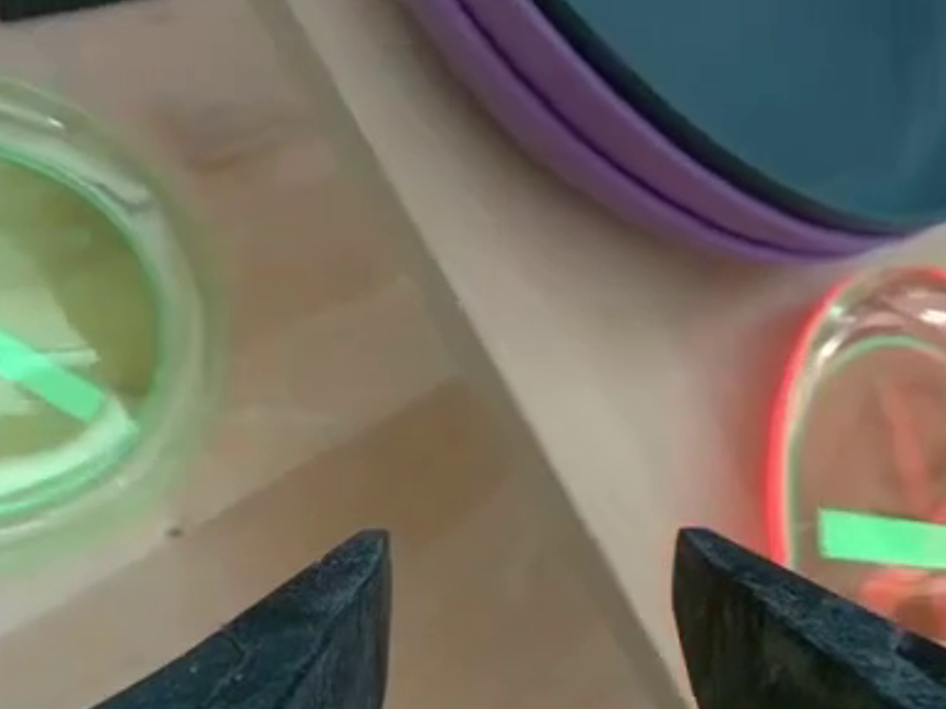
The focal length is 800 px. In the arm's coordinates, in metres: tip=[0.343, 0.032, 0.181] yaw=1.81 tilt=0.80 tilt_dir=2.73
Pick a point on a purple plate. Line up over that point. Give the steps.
Purple plate: pixel (564, 80)
Spot straight below the gripper: (203, 623)
Offset right in the image ≈ 0.008 m
Offset up in the image ≈ 0.085 m
Image right, in the arm's axes = (cos(yaw), sin(yaw)) = (cos(1.81), sin(1.81)) = (-0.237, 0.972)
Image up, in the arm's axes = (-sin(yaw), cos(yaw)) = (-0.972, -0.237)
Move = offset right · image right + offset up · image up = 0.008 · (-0.237, 0.972) + 0.085 · (-0.972, -0.237) = (-0.085, -0.012) m
Target = tip + move = (0.343, 0.032) + (-0.085, -0.012) = (0.258, 0.020) m
Length of the move = √((-0.085)² + (-0.012)²) = 0.086 m
Lined up to begin with (within 0.02 m)? 0.086 ≥ 0.02, so no
